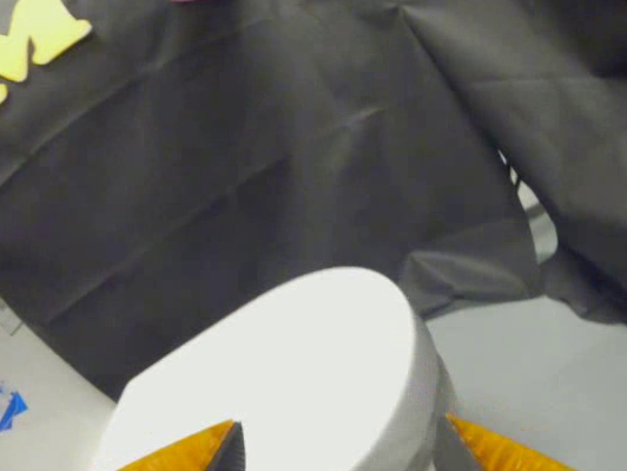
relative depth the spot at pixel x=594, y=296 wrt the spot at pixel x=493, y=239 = -27.8 cm
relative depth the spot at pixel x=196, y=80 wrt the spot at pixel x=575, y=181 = 29.9 cm
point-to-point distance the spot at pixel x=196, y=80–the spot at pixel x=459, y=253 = 87.3 cm
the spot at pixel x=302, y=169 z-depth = 97.0 cm
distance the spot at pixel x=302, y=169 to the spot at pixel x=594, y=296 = 81.6 cm
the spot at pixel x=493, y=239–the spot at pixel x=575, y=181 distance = 48.0 cm
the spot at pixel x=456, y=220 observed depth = 97.7 cm
